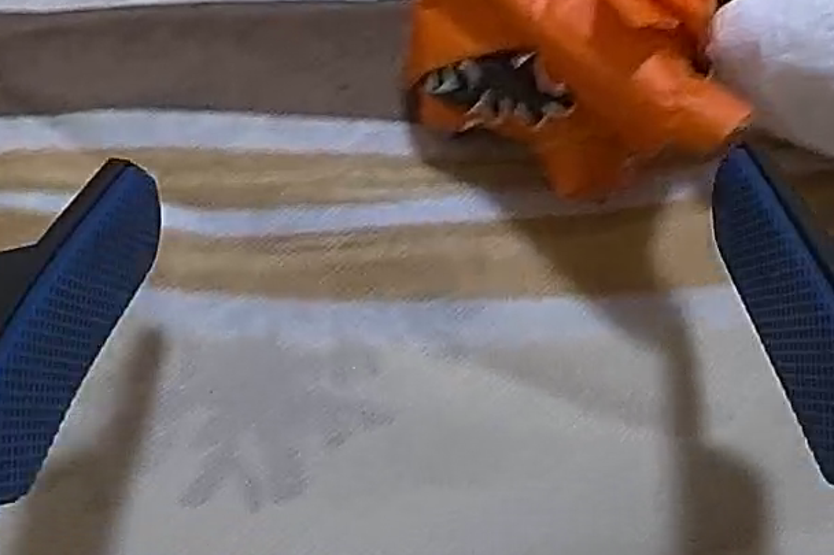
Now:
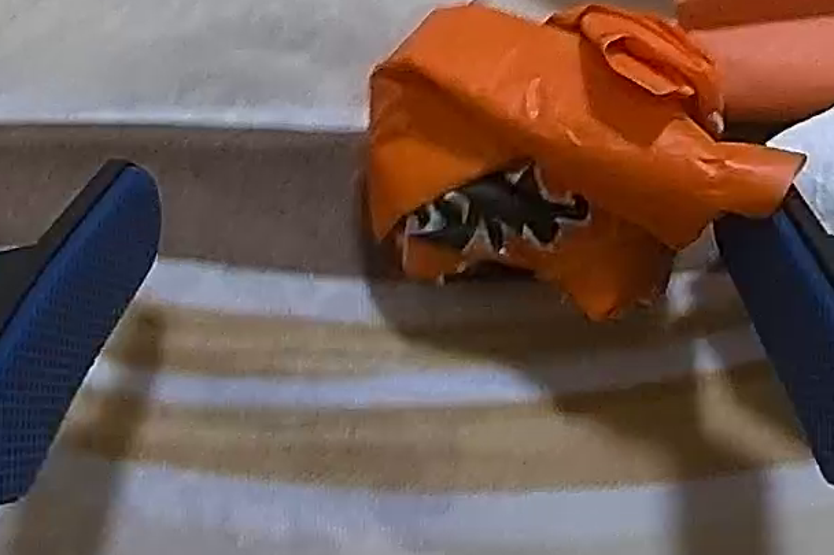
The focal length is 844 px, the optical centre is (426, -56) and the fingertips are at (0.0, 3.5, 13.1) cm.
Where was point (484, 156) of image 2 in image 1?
[494, 39]
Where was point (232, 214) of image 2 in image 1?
[273, 73]
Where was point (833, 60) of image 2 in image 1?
out of view
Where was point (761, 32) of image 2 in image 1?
out of view
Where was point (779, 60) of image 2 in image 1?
out of view
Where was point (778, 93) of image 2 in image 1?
out of view
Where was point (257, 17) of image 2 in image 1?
out of view
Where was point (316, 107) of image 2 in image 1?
out of view
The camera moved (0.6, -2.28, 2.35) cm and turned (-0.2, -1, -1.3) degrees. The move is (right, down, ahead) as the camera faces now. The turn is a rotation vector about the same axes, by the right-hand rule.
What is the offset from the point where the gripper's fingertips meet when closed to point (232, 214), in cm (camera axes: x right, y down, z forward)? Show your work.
Match in image 1: (273, 73)
Lens distortion: too large to triangulate
Depth by eye ~ 13.7 cm
Right of the camera ~ -3.3 cm
Down from the camera ~ 4.6 cm
Offset = (right, down, depth) - fingertips = (-3.3, 4.6, 13.7) - (0.0, 3.5, 13.1) = (-3.3, 1.1, 0.6) cm
Is that point where the fingertips would close? maybe
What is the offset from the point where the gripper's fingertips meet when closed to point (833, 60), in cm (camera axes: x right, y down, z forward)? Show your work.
Match in image 1: out of view, so can't triangulate
Depth by eye ~ 13.8 cm
Right of the camera ~ 7.3 cm
Down from the camera ~ 2.1 cm
Offset = (right, down, depth) - fingertips = (7.3, 2.1, 13.8) - (0.0, 3.5, 13.1) = (7.3, -1.4, 0.7) cm
Is that point where the fingertips would close? no
